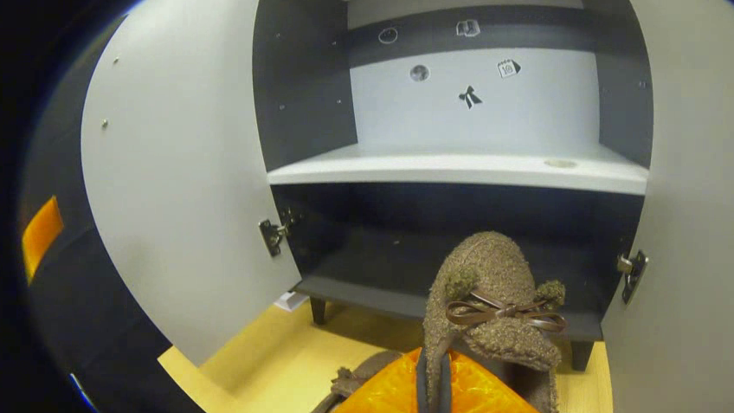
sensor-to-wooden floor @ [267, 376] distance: 15 inches.
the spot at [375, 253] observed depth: 19 inches.
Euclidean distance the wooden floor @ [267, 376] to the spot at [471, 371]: 17 inches.
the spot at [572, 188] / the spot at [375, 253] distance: 14 inches.
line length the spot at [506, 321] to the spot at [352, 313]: 17 inches.
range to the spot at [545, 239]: 16 inches.
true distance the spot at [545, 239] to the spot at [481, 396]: 17 inches.
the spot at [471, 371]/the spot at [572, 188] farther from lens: The spot at [572, 188].
